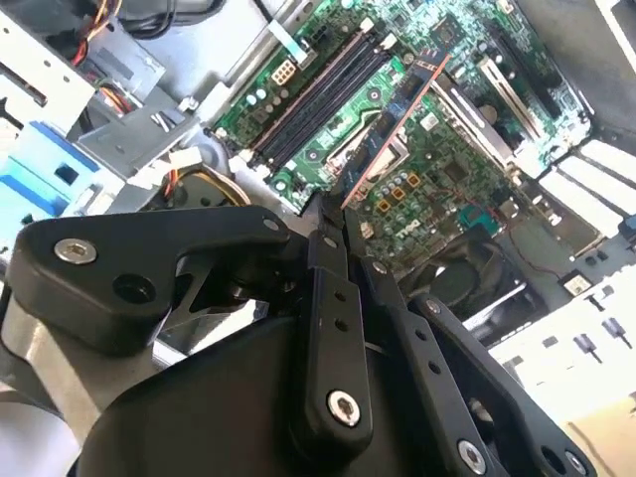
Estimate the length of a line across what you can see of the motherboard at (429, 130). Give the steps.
True size ≈ 23.6 cm
Opposite edges: (308, 20), (510, 204)
Size in pixels = √((510 - 308)² + (204 - 20)²) = 273 px
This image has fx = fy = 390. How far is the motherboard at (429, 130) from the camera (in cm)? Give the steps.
Distance = focal length · true size / size in pixels = 390 · 23.6 / 273 = 33.7 cm
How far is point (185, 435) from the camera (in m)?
0.054
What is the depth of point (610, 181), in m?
0.304
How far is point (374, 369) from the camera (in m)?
0.085
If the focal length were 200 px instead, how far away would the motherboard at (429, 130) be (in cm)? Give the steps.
Distance = focal length · true size / size in pixels = 200 · 23.6 / 273 = 17.3 cm
